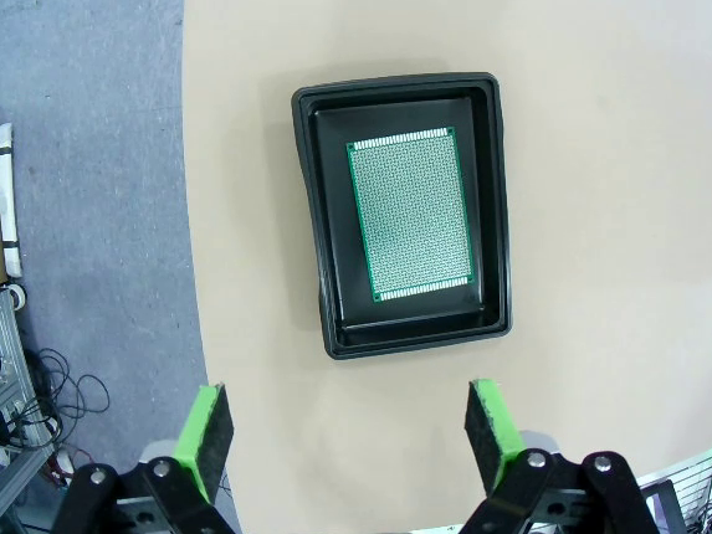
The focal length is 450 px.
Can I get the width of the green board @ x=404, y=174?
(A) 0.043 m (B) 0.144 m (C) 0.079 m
(C)
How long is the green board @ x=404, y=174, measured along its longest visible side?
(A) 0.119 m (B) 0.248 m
(A)
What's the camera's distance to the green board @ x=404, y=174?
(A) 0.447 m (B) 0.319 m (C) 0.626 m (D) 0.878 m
(B)
